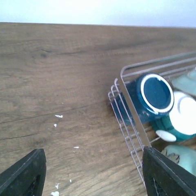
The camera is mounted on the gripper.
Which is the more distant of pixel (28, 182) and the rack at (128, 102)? the rack at (128, 102)
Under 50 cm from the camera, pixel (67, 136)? yes
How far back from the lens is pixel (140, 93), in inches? 11 in
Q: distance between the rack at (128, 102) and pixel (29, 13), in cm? 30 cm
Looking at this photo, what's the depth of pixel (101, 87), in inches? 15 in
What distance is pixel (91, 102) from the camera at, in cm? 36 cm
